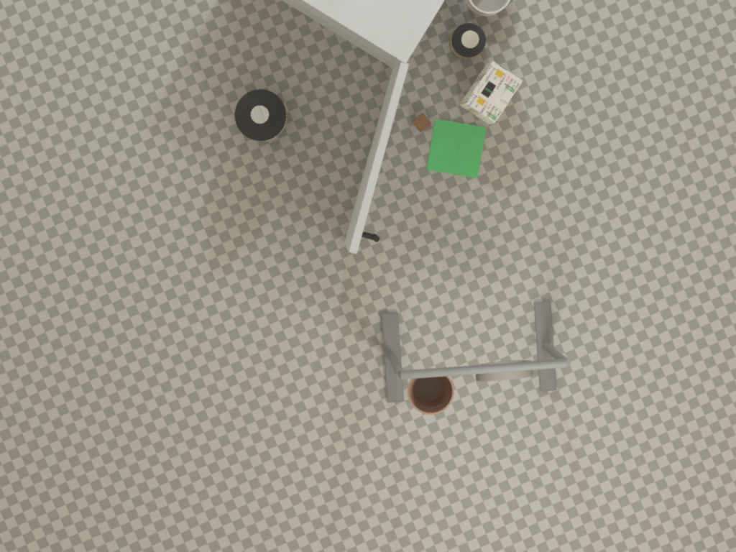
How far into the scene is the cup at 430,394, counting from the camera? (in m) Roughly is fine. 4.8m
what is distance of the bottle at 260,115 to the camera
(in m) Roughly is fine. 4.8m
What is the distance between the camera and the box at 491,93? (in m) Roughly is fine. 4.9m
